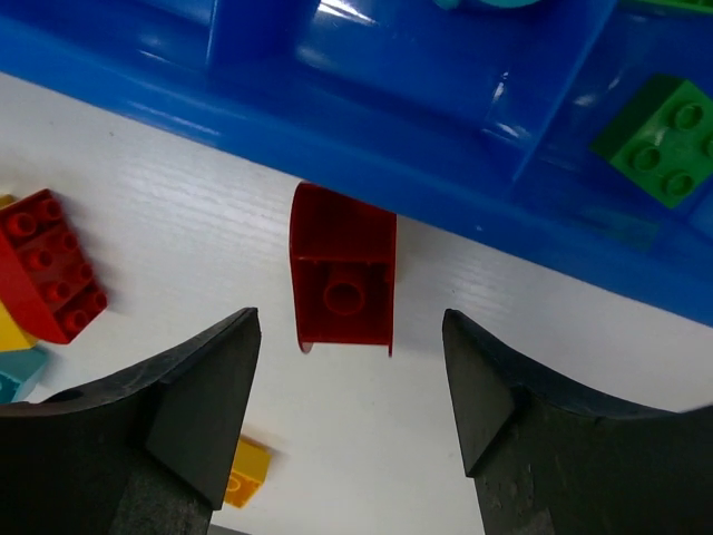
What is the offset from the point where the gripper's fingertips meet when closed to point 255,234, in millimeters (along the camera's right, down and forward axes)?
(-43, -32, 46)

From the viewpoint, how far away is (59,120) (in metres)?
0.176

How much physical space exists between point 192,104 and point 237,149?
12mm

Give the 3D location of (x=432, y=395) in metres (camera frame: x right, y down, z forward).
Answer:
(0.036, 0.070, 0.234)

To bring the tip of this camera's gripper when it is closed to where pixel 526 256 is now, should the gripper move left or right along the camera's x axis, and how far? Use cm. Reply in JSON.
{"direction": "right", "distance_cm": 4.1}

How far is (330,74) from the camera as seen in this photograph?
0.155 m

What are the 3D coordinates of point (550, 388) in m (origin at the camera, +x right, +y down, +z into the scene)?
(0.034, 0.023, 0.081)

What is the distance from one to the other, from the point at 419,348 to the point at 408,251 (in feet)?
0.179

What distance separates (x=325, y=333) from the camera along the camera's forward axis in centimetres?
14.2

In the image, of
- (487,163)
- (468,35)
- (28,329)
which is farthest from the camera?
(28,329)

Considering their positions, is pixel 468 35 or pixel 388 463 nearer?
pixel 468 35

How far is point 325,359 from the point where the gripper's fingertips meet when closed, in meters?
0.084

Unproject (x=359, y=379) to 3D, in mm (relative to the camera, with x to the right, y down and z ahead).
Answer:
(-4, 61, 232)

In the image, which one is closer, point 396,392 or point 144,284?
point 144,284

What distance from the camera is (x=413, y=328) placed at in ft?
0.701

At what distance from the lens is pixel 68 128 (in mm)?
177

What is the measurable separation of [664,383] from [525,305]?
0.294ft

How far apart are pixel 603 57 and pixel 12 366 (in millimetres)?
298

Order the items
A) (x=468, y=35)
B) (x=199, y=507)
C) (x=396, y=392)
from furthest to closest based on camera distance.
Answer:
(x=396, y=392)
(x=468, y=35)
(x=199, y=507)

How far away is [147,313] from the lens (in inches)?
8.66

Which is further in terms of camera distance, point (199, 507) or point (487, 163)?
point (487, 163)

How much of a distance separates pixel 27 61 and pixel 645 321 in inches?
9.42

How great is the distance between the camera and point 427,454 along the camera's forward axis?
0.256 metres

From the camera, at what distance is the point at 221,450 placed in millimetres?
112

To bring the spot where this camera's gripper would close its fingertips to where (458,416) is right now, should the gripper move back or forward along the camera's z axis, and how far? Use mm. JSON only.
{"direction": "back", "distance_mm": 25}

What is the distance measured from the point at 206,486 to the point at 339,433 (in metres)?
0.158

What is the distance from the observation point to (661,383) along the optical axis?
0.722ft
